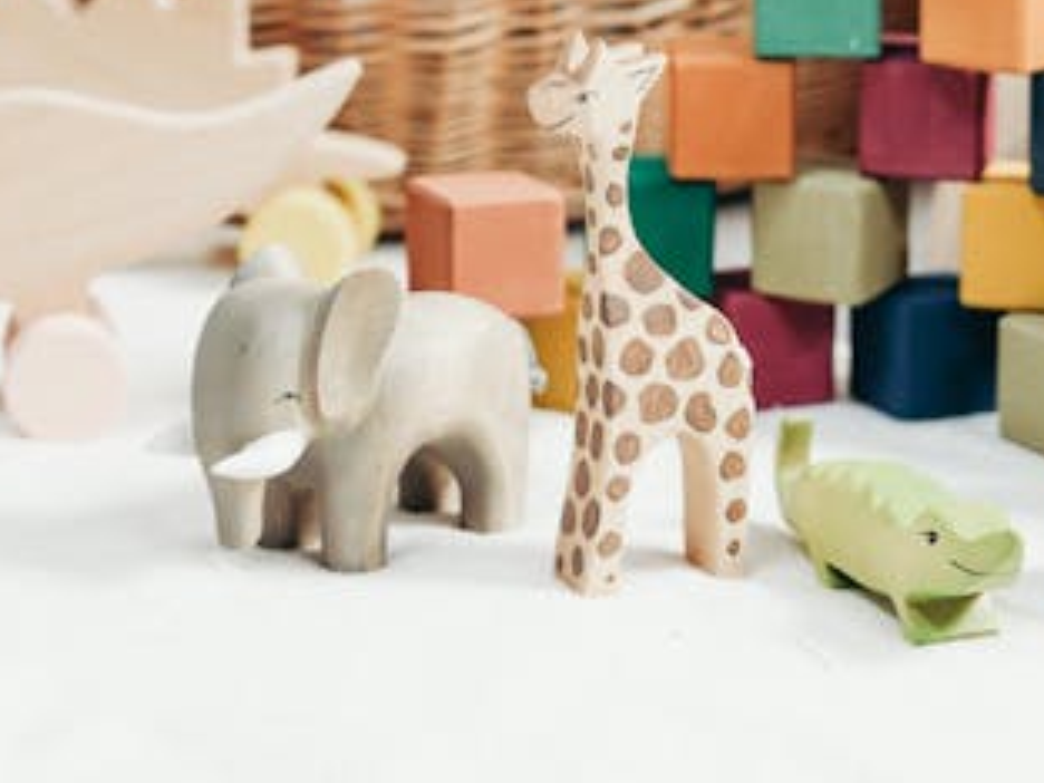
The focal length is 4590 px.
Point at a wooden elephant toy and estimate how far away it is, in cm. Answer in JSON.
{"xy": [356, 409], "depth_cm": 145.5}
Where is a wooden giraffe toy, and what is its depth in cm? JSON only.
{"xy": [644, 349], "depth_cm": 143.9}
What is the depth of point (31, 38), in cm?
179.6
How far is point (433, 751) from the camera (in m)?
1.351
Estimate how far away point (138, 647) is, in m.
1.420
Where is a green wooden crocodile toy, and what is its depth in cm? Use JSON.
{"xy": [898, 537], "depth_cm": 142.8}
